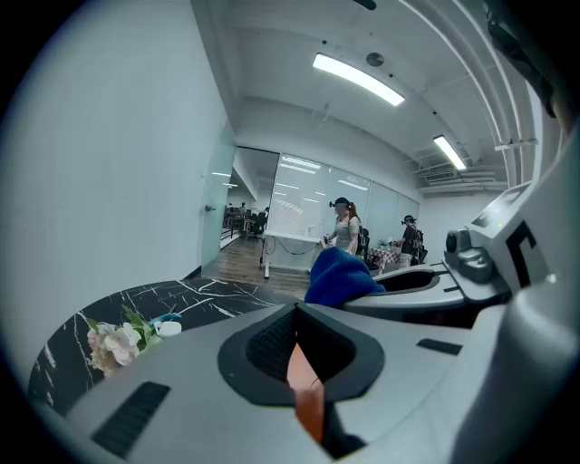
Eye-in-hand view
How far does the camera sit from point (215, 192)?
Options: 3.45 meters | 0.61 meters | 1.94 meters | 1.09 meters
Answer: 1.94 meters
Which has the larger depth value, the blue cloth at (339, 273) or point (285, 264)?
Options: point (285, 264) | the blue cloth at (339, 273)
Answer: point (285, 264)
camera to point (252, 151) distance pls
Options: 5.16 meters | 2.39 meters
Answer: 2.39 meters
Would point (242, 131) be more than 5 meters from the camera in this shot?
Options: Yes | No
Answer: No
